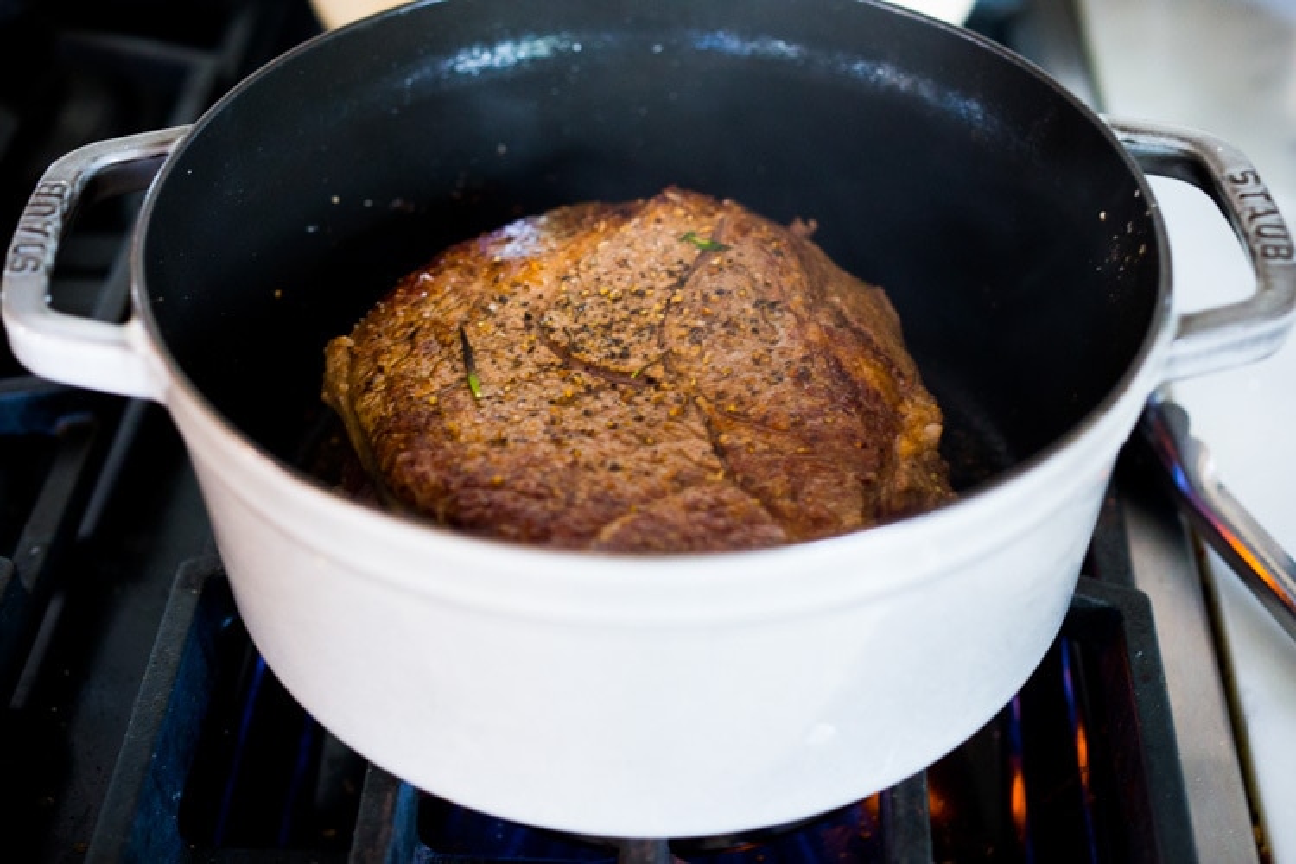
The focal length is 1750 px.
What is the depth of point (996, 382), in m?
0.530
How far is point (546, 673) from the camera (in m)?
0.361
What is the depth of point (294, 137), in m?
0.485
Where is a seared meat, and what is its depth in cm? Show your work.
Pixel: (640, 386)
Endpoints: (329, 370), (935, 406)
Apparent span = sqrt((935 - 329)^2 + (406 - 370)^2) = 607 px
Physical span: about 16.0 cm
Depth = focal length * physical span / apparent span = 1750 * 16.0 / 607 = 46.1 cm
